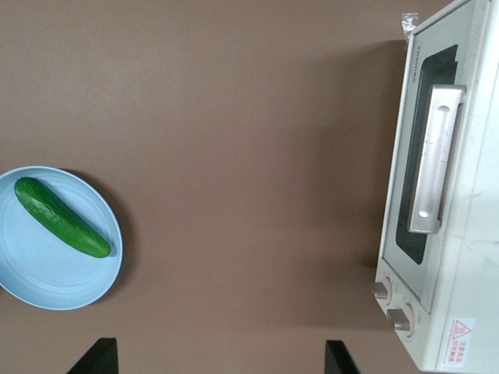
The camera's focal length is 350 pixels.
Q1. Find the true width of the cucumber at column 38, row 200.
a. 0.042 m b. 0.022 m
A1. a

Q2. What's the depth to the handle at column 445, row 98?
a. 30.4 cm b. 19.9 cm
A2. a

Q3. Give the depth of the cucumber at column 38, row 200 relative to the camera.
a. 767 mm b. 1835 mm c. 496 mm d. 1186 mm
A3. c

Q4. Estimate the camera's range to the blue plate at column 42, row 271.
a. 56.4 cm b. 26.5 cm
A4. a

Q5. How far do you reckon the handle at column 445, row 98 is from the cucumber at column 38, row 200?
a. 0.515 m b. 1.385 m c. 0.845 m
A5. a

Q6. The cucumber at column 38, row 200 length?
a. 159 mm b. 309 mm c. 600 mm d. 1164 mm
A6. a

